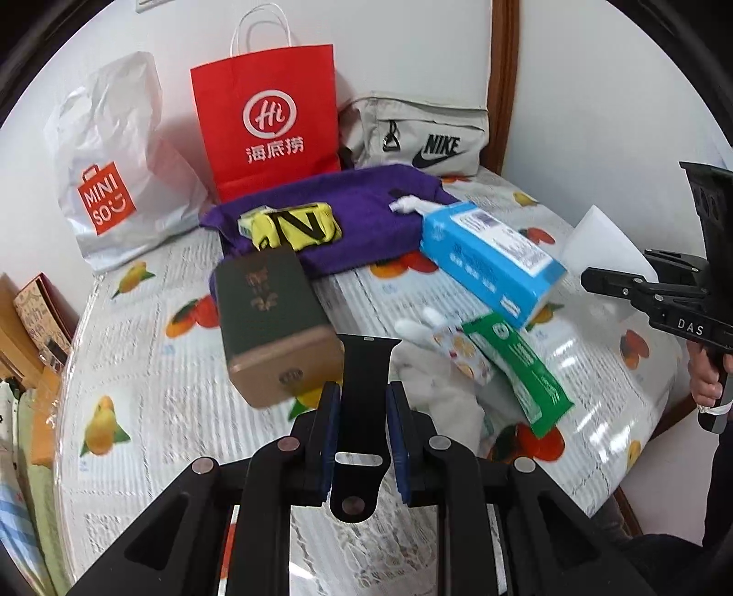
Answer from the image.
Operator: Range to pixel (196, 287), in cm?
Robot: 30.1 cm
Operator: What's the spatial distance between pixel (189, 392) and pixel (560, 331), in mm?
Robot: 385 mm
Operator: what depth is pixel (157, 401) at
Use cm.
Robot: 20.3 cm
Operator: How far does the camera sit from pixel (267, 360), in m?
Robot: 0.173 m
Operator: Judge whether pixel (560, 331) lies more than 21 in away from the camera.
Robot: no
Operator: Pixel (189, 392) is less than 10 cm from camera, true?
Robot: no
